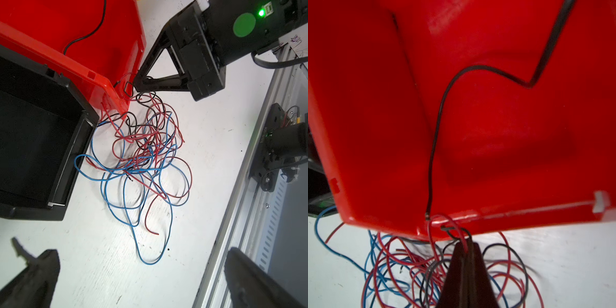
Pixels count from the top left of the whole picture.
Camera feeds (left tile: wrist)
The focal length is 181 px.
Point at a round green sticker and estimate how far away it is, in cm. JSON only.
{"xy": [244, 21], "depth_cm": 14.8}
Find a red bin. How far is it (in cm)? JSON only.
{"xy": [55, 37], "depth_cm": 24.2}
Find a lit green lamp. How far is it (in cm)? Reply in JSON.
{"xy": [260, 13], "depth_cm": 14.2}
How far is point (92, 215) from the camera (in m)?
0.232
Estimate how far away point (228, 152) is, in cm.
35.5
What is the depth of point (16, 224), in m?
0.198
